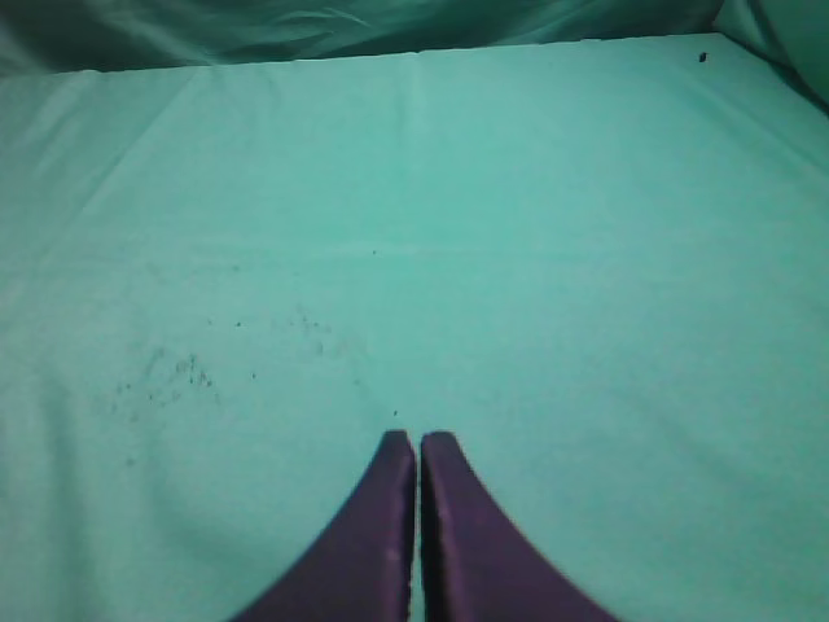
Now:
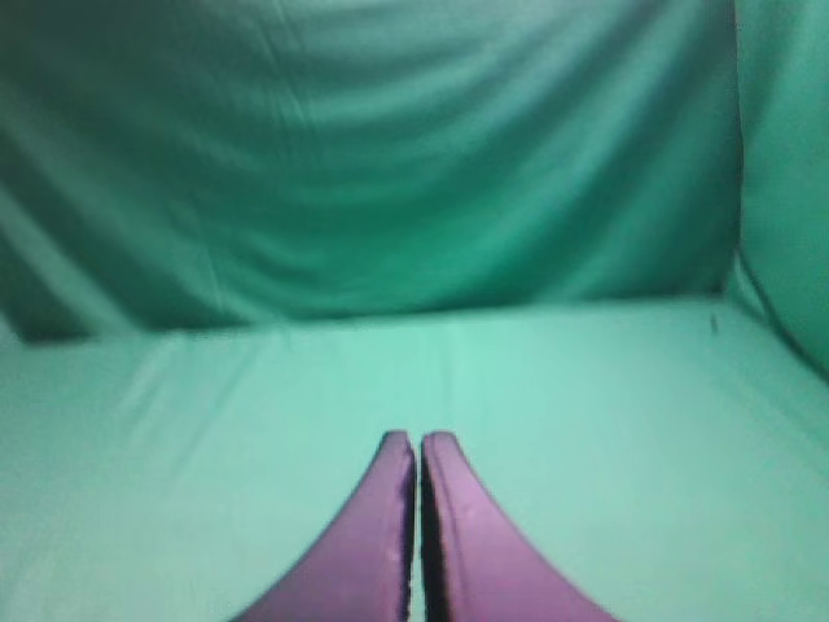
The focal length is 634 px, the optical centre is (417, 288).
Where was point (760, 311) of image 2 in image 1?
[759, 41]
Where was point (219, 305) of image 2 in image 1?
[135, 37]
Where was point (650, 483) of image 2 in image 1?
[621, 204]
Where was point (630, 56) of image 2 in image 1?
out of view
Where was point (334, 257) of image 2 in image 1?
out of view
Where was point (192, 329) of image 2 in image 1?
[105, 67]
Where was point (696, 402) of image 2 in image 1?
[678, 131]
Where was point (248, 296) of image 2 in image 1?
[168, 26]
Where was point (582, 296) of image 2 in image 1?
[556, 37]
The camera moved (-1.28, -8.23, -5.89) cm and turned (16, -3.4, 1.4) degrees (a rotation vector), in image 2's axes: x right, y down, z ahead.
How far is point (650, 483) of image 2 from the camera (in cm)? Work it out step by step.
Match in image 1: (621, 204)
Lens distortion: small
Without the rotation = (621, 204) rotated by (-16, 3.4, -1.4) degrees = (664, 377)
Shift in y = 377 - 483 = -106 px
Pixels from centre = 377 - 288 = 89 px
Depth = (focal length · move down - pixels from centre · move ahead) / shift = (634 · (-8.23) - 89 · (-5.89)) / (-106) = (-5217.82 - (-524.21)) / (-106) = -4693.61 / (-106) = 44.3 cm
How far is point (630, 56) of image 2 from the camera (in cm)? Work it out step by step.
Match in image 1: out of view, so can't triangulate
Depth ≈ 63.3 cm
